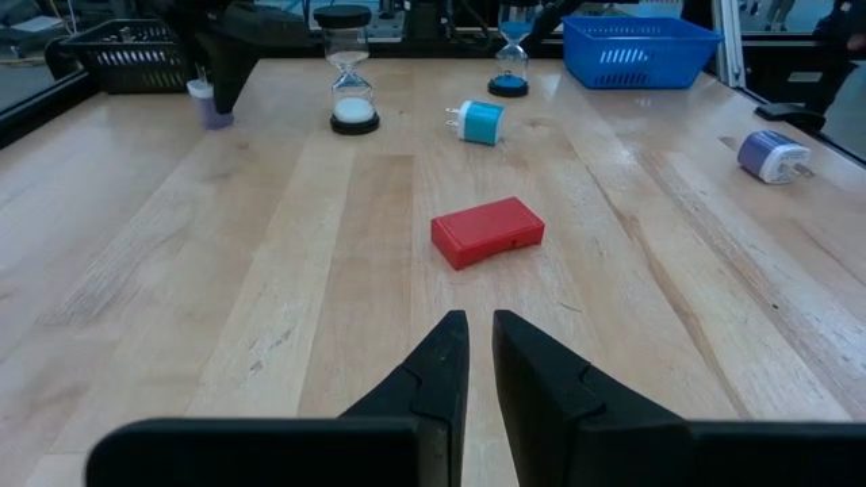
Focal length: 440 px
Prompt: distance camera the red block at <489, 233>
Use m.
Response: Somewhere near 0.257m.

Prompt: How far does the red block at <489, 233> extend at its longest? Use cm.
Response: It measures roughly 6.4cm.

